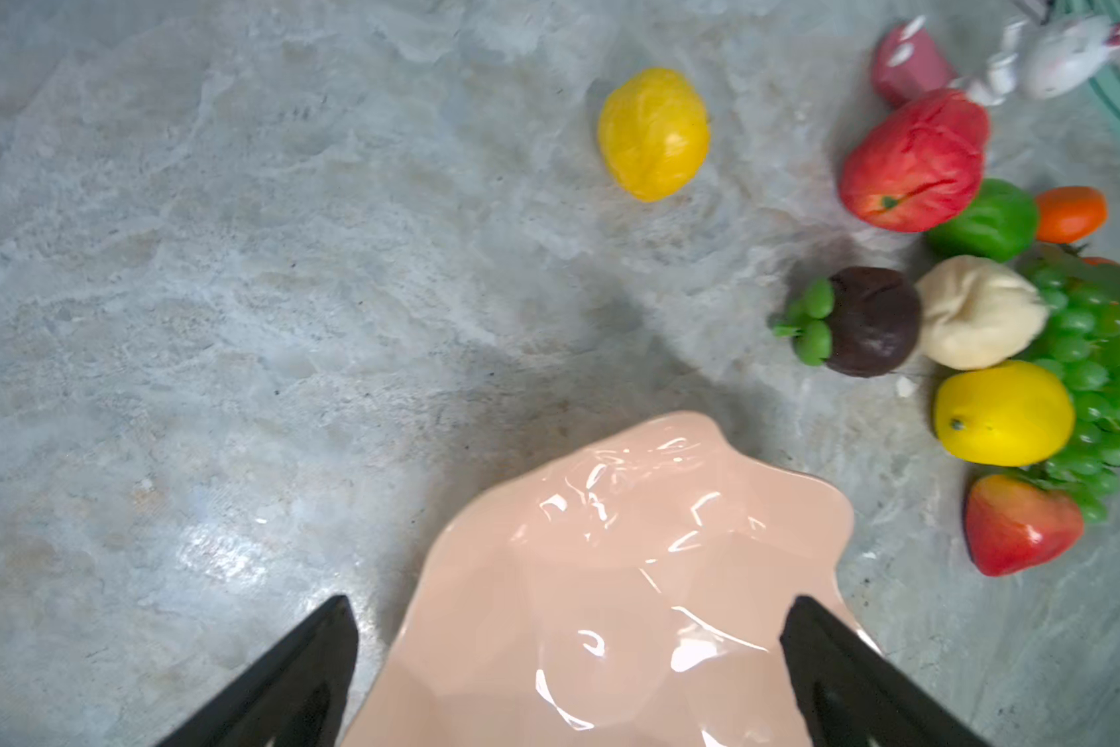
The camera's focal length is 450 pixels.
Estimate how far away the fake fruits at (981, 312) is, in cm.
25.8
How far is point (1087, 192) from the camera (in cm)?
32.5
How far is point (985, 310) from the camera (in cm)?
26.1
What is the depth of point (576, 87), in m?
0.25
